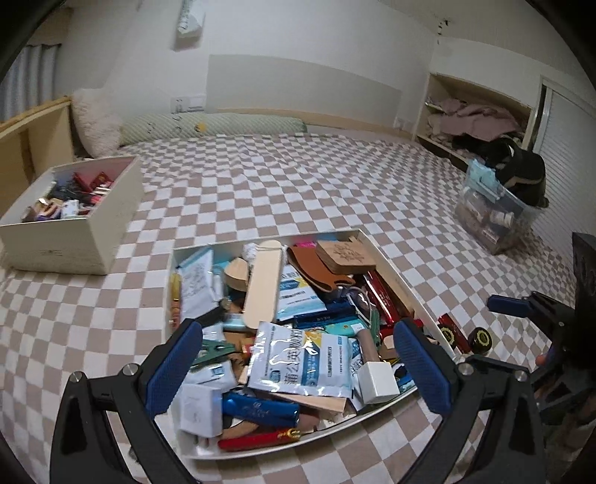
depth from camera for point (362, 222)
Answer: 493 millimeters.
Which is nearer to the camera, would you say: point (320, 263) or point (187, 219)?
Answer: Point (320, 263).
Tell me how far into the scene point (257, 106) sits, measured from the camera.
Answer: 962 millimeters.
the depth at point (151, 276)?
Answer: 306 millimeters.
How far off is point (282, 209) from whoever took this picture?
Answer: 485 millimeters.
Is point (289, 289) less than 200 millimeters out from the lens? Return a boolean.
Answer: False
